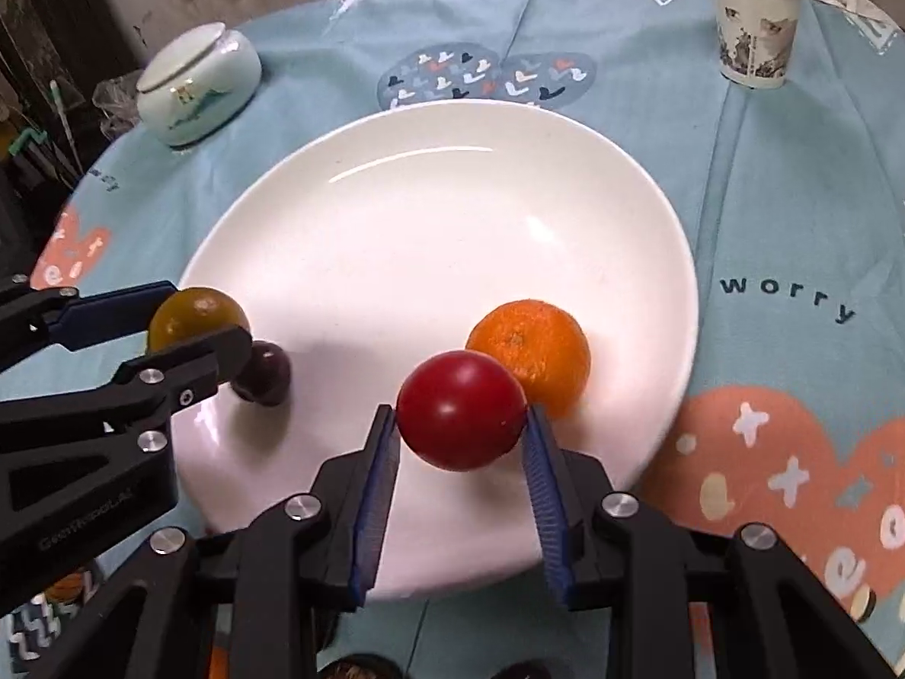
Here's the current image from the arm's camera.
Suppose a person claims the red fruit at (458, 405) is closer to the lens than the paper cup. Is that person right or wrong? right
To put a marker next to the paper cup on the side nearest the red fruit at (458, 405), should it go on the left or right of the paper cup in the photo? left
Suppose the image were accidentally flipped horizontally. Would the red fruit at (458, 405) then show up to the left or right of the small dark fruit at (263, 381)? left
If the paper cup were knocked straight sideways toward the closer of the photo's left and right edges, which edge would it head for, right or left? right
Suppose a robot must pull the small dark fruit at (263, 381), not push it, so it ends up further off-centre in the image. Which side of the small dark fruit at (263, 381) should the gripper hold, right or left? left
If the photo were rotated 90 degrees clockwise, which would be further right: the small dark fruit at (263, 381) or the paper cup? the paper cup
